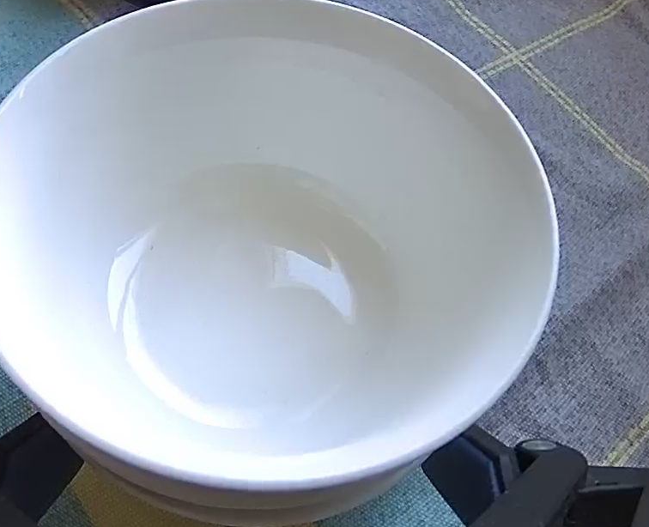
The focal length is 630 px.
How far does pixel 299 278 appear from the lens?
0.476 feet

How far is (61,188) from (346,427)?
0.074 m

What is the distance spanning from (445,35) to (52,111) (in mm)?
215

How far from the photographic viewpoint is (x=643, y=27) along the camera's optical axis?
0.317m

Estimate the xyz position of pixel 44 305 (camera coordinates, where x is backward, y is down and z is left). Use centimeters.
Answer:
(-11.1, 0.8, 5.2)

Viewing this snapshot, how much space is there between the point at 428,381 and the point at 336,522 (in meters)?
0.076

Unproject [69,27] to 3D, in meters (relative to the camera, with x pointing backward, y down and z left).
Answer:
(-0.259, -0.108, 0.114)

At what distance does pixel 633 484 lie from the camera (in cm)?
8.6

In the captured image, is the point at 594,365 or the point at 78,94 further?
the point at 594,365

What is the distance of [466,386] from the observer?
101 millimetres

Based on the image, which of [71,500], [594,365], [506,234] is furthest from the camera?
[594,365]

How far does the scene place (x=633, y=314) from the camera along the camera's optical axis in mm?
221

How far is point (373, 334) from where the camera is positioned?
13.8cm

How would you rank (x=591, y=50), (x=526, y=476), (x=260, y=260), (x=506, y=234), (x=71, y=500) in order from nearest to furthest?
1. (x=526, y=476)
2. (x=506, y=234)
3. (x=260, y=260)
4. (x=71, y=500)
5. (x=591, y=50)

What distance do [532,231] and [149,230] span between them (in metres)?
0.083

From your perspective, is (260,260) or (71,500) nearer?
(260,260)

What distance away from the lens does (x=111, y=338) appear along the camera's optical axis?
0.423ft

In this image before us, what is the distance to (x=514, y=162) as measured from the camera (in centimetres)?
12.1

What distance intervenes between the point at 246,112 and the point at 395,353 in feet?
0.209

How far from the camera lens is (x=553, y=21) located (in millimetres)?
305

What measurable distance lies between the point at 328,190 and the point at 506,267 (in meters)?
0.050

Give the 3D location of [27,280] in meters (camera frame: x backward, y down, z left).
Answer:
(-0.108, 0.003, 0.054)

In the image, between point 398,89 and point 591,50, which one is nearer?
point 398,89
